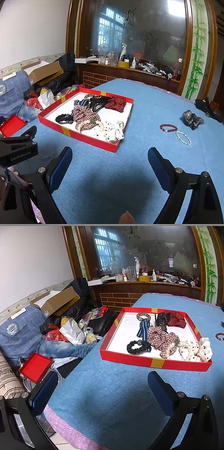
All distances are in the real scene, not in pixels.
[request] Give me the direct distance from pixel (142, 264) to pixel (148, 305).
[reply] roughly 706 mm
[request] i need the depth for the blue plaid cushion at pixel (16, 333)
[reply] Maybe 700 mm.
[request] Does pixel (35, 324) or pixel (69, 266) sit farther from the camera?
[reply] I think pixel (69, 266).
